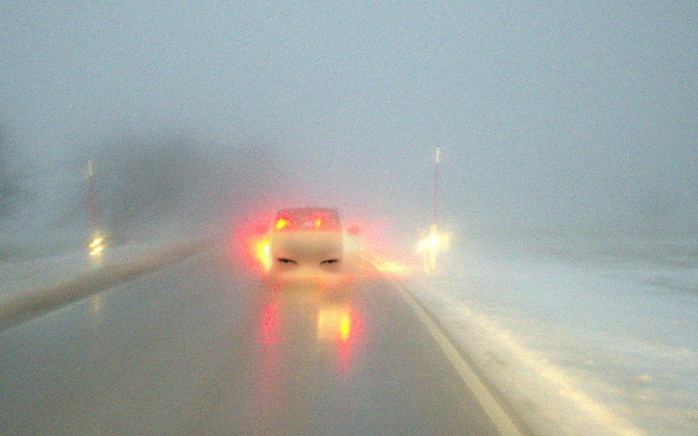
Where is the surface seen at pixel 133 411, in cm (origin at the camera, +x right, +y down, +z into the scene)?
(-150, 134, 891)

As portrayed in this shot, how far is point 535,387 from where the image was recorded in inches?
404

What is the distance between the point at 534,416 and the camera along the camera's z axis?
8.95 meters

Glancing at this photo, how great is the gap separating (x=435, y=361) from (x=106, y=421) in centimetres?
401

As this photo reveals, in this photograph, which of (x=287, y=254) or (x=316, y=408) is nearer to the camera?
(x=316, y=408)

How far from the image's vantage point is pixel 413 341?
43.8 feet

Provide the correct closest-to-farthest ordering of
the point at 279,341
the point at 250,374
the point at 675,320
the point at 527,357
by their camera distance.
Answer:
the point at 250,374
the point at 527,357
the point at 279,341
the point at 675,320

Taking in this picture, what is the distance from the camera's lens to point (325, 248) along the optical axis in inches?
851

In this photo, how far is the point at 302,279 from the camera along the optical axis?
70.8 ft

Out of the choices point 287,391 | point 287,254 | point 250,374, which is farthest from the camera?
point 287,254

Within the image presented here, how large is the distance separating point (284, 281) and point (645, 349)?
9.33 meters

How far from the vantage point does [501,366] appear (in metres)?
11.5

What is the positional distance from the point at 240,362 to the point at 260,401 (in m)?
2.12

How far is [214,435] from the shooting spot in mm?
8189

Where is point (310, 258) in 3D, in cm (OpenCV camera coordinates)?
(-65, 68, 2159)

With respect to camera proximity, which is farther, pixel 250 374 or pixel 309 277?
pixel 309 277

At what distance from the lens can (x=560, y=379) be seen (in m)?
10.5

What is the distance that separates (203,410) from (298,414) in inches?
27.6

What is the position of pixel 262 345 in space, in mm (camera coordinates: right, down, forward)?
(-888, 1299, 13107)

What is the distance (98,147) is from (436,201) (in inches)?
268

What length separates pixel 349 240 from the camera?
21721 millimetres

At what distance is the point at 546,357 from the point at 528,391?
1.63 meters
